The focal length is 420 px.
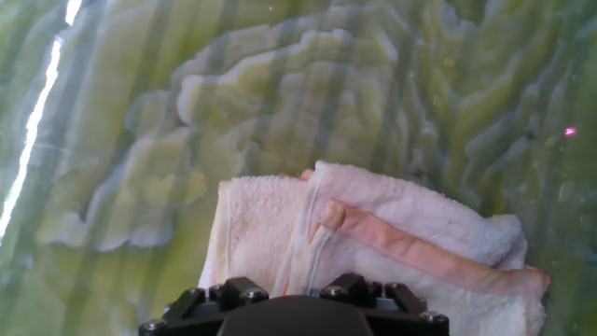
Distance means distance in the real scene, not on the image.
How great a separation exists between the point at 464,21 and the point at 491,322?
192mm

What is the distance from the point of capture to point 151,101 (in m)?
0.27

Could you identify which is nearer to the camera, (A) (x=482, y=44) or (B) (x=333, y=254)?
(B) (x=333, y=254)

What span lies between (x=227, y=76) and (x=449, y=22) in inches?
6.06

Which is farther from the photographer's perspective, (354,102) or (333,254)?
(354,102)

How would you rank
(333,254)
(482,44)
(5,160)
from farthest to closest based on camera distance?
1. (482,44)
2. (5,160)
3. (333,254)

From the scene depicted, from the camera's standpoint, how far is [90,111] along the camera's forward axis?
10.45 inches

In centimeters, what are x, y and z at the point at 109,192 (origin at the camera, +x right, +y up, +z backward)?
(-12.0, -1.8, -26.5)

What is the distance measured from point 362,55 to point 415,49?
37mm

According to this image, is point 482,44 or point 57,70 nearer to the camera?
point 57,70

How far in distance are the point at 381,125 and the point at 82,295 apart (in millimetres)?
218

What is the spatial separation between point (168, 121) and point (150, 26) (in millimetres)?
62

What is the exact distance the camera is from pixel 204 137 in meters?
0.27

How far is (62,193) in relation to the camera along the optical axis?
0.860 feet

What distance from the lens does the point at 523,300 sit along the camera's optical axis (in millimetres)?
218

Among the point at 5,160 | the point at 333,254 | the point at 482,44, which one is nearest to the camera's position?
the point at 333,254

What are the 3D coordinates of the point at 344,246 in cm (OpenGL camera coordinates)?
(2.1, -4.0, -20.6)

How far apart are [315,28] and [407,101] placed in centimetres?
7.8

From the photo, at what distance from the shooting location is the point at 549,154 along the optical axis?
0.952 ft

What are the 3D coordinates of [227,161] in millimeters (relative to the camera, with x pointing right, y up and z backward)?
(-48, 2, -272)

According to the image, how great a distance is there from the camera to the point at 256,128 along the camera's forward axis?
0.899 feet

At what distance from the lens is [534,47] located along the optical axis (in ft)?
0.96

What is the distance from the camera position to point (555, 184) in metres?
0.29
